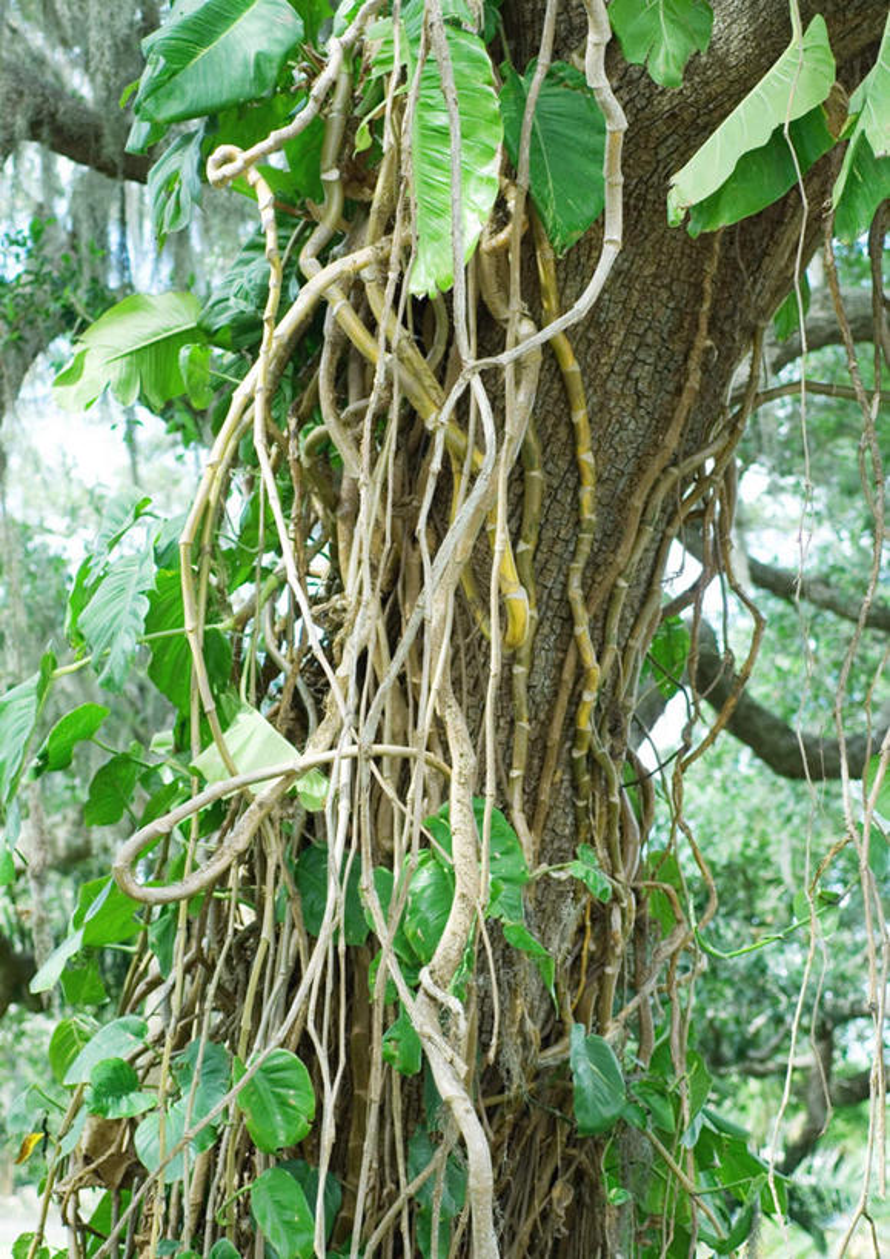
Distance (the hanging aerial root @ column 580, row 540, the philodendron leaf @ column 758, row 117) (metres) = 0.8
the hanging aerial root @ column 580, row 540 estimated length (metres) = 1.1
